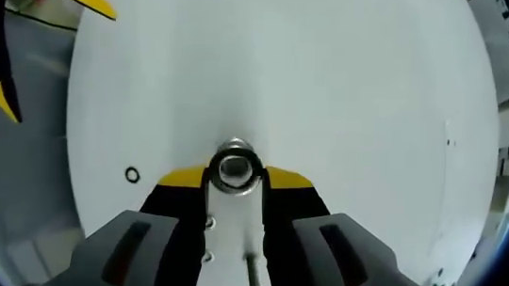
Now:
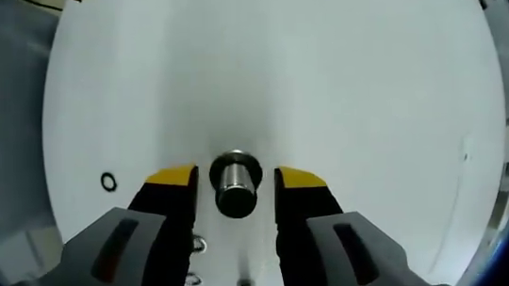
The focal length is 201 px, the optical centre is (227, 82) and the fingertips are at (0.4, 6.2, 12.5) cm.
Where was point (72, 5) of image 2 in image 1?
[85, 25]
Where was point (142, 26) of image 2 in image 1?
[152, 46]
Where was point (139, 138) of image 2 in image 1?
[155, 139]
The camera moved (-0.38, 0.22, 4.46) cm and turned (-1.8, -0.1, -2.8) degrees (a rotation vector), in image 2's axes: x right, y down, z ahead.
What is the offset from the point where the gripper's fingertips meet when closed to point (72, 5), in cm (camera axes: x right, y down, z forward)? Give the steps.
Same point in image 1: (85, 25)
Lens distortion: too large to triangulate
Estimated depth ≈ 18.7 cm
Right of the camera ≈ -20.1 cm
Down from the camera ≈ -10.1 cm
Offset = (right, down, depth) - fingertips = (-20.1, -10.1, 18.7) - (0.4, 6.2, 12.5) = (-20.5, -16.3, 6.2) cm
Would the fingertips close on that exact spot? no
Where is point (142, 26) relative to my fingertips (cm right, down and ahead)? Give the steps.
Same point in image 1: (152, 46)
Lens distortion: too large to triangulate
Estimated depth ≈ 17.1 cm
Right of the camera ≈ -7.9 cm
Down from the camera ≈ -5.3 cm
Offset = (right, down, depth) - fingertips = (-7.9, -5.3, 17.1) - (0.4, 6.2, 12.5) = (-8.3, -11.5, 4.6) cm
Would the fingertips close on that exact spot? no
